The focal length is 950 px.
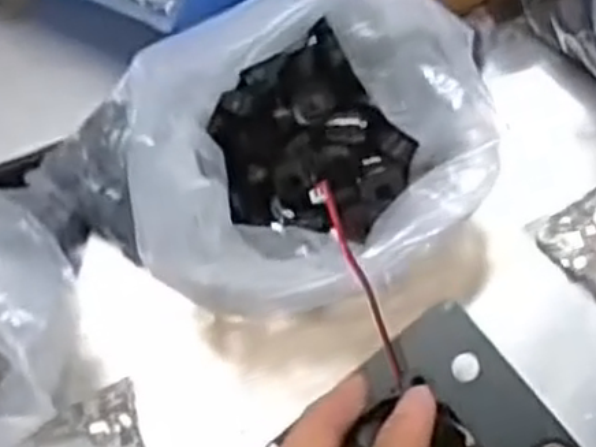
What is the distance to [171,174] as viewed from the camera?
1.147 ft

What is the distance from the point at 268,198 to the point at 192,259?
69mm

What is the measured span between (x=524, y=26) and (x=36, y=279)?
0.810ft

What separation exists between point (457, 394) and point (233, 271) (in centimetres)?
9.2

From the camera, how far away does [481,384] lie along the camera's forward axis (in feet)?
1.11

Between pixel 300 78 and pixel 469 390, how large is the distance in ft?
0.51

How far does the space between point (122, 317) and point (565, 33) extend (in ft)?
0.76

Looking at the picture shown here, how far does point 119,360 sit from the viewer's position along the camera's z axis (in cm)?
41.8

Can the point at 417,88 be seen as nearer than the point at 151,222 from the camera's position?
No

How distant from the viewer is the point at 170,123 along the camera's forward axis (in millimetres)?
351

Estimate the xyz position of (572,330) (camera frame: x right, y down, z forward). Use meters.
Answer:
(0.112, 0.044, 0.379)

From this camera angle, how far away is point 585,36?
403 mm

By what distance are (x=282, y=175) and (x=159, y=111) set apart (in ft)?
0.22

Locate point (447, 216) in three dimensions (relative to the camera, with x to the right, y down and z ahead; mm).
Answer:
(56, -2, 351)

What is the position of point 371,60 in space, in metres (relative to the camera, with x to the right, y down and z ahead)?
(0.030, -0.068, 0.392)

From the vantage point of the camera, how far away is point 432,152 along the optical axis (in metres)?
0.38

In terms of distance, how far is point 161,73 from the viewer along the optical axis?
0.35 meters

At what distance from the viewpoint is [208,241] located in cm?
35.0

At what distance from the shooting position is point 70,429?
1.181 feet

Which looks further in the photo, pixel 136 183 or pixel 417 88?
pixel 417 88
